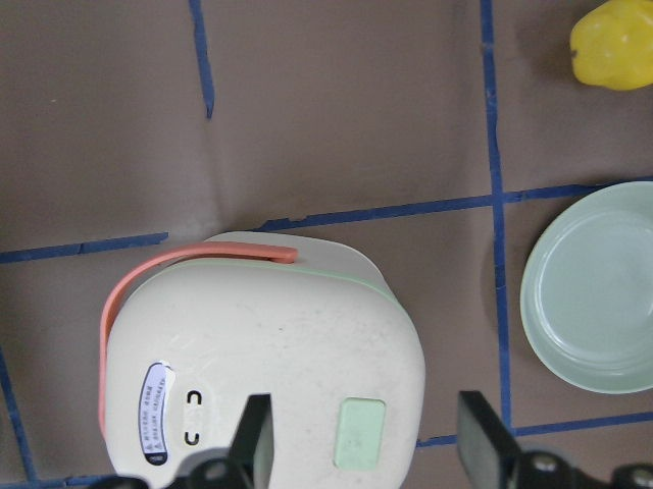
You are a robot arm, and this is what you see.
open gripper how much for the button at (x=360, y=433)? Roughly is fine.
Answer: 1in, roughly.
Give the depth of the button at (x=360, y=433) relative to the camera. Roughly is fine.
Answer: Its depth is about 11in.
